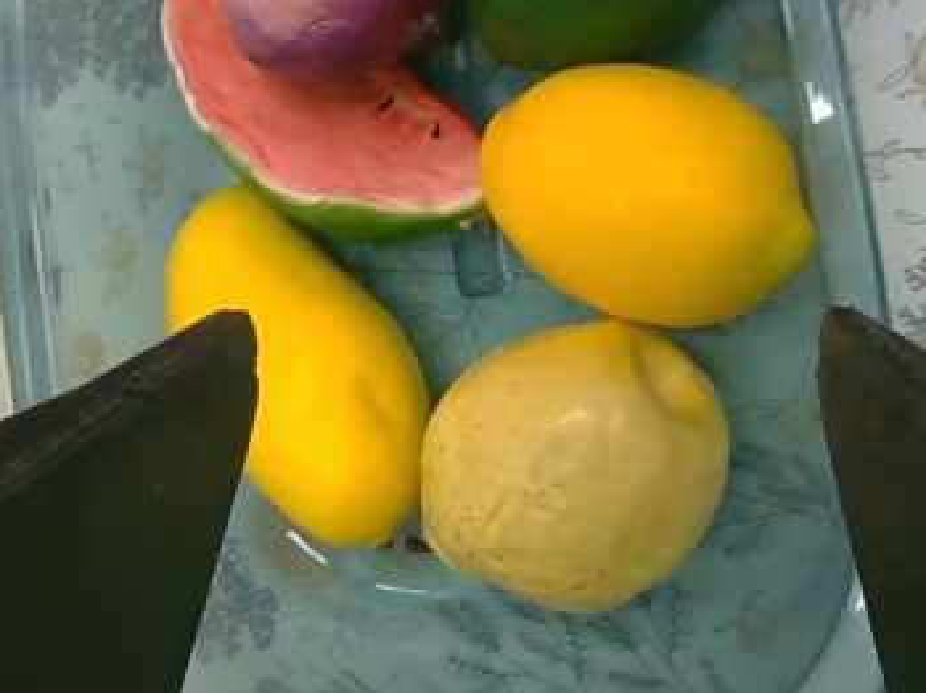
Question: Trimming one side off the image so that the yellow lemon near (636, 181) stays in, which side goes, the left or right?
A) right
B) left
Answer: B

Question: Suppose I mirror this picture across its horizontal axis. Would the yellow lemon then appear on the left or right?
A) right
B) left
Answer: A

